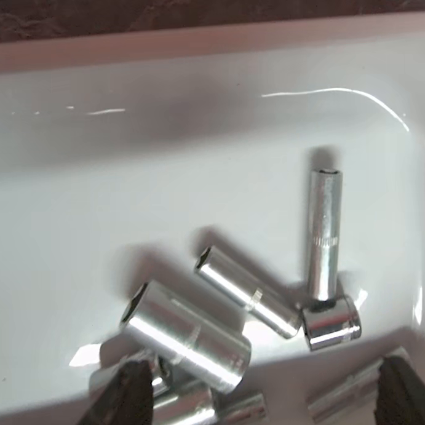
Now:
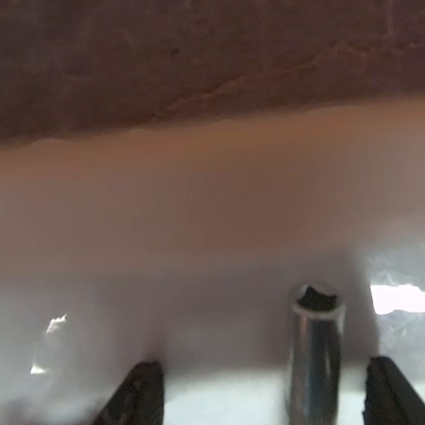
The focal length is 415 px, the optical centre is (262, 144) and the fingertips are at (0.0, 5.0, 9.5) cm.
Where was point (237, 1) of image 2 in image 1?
[285, 11]
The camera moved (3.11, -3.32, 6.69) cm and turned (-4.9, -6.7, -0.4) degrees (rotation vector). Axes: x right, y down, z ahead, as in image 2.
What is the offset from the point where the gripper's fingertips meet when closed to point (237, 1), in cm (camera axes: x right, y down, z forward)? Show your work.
In image 1: (285, 11)
Lens distortion: small
Corrected for the turn = (285, 11) rotated by (4.9, 6.7, 0.4) degrees = (337, -31)
Disparity in x = 337 - 237 = 100 px
Pixels from centre = 337 - 262 = 75 px
Depth = (focal length × move right - pixels from centre × move ahead) / disparity = (415 × 3.11 - 75 × 6.69) / 100 = (1290.65 - 501.75) / 100 = 788.9 / 100 = 7.9 cm
Right of the camera ≈ -0.5 cm
Down from the camera ≈ -2.5 cm
From the fingertips = (right, down, depth) - fingertips = (-0.5, -2.5, 7.9) - (0.0, 5.0, 9.5) = (-0.5, -7.5, -1.6) cm
If I closed now, would that point be between the fingertips? no
